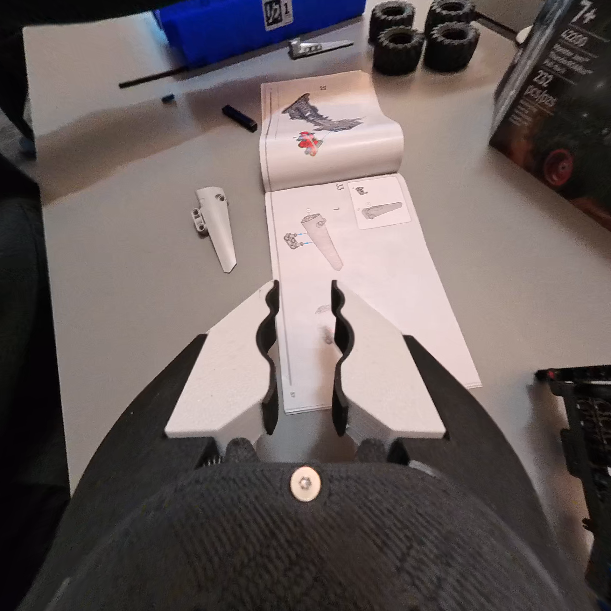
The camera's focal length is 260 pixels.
Prompt: How far from the camera would you say the black set box located at (x=555, y=99) is, in cm? Say it as you would aloud.
Response: Nineteen centimetres.

Prompt: Does the grey connector located at (x=198, y=219) fall at a range of less than 40 centimetres from the camera?
Response: Yes.

Prompt: Estimate the camera's range to the white tapered panel located at (x=218, y=231). In cm, please. Say it as you would aloud.
Response: Twenty-two centimetres.

Prompt: The black assembly located at (x=582, y=430) is how far from the camera, in cm? Say it as you would aloud.
Response: Thirteen centimetres.

Prompt: Say how far the black assembly located at (x=582, y=430) is from point (x=242, y=144). In cm, please. Say it as you would aloud.
Response: Thirty-five centimetres.

Prompt: 10 centimetres — is the open instruction booklet located at (x=363, y=281) closer than that to the camera?
Response: No.

Prompt: Which is closer to the camera if you compare the blue bin located at (x=231, y=30) and point (x=458, y=338)?
Response: Point (x=458, y=338).

Prompt: Point (x=282, y=437) — depth, in cm? Say it as you would aloud.
Response: Sixteen centimetres.

